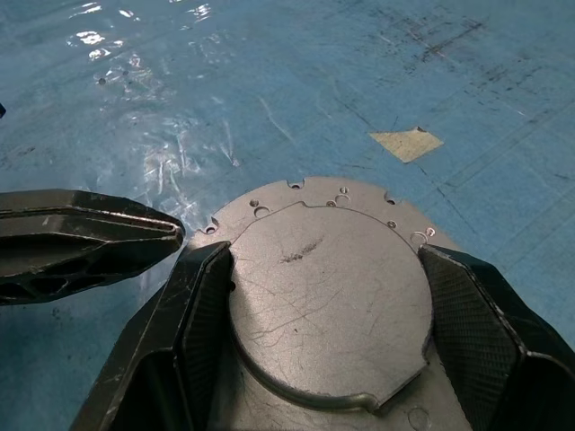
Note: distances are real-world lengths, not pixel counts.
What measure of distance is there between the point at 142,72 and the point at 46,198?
0.613ft

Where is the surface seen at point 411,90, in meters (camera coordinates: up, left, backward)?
(0.074, -0.076, -0.205)

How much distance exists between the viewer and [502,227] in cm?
14.8

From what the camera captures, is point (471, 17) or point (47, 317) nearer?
point (47, 317)

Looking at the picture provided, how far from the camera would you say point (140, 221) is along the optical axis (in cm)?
9.7

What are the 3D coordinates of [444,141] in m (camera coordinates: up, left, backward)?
(0.038, -0.083, -0.179)

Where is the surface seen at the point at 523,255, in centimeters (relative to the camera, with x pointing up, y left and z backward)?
(-1.6, -9.7, -14.0)

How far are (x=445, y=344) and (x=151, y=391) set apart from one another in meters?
0.07

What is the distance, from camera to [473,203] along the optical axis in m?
0.16

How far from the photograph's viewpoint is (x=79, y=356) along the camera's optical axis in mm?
141

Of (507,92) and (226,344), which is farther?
(507,92)

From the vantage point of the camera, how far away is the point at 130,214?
0.320 ft

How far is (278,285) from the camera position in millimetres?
94

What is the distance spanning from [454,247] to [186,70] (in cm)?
21.2

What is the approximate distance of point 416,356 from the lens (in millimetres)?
81

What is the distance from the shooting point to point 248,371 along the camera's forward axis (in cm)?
8.4

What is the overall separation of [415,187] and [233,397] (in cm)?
12.6

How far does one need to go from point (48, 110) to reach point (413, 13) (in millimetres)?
267

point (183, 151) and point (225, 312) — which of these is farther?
point (183, 151)

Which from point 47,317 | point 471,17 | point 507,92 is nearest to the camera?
point 47,317

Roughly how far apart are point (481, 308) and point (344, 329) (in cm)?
3.0

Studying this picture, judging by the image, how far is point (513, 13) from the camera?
23.7 centimetres

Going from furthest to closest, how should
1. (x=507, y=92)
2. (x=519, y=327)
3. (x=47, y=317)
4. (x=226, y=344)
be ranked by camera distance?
1. (x=507, y=92)
2. (x=47, y=317)
3. (x=226, y=344)
4. (x=519, y=327)
